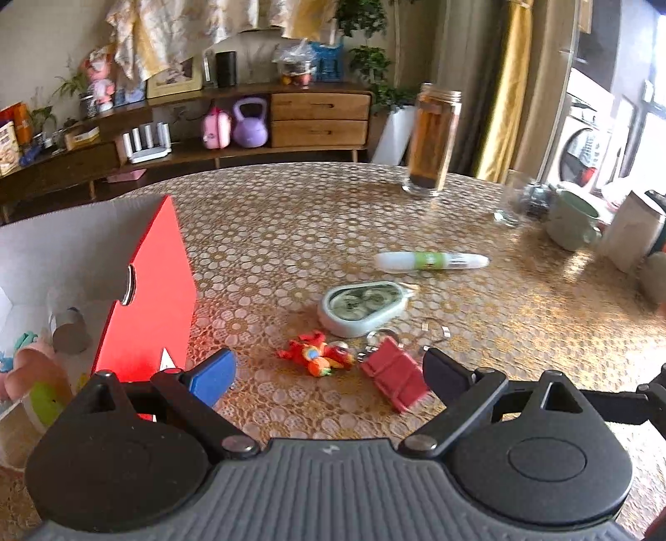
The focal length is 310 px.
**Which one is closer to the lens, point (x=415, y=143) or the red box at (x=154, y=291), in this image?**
the red box at (x=154, y=291)

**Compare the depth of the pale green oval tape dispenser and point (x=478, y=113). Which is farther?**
point (x=478, y=113)

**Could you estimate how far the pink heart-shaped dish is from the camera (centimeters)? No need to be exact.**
not found

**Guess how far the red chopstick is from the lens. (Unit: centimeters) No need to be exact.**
no red chopstick in this image

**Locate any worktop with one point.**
(x=291, y=233)

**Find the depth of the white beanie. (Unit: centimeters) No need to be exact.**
not visible

